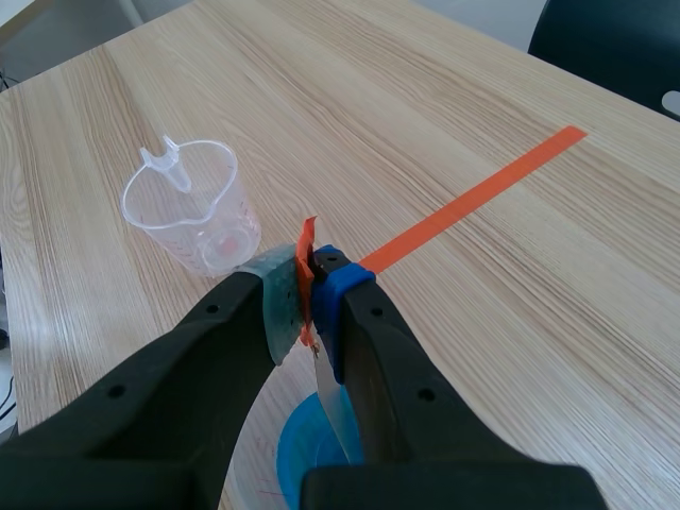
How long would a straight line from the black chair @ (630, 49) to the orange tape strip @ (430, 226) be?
It's about 13.6 inches.

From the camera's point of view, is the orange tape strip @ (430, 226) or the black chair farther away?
The black chair is farther.

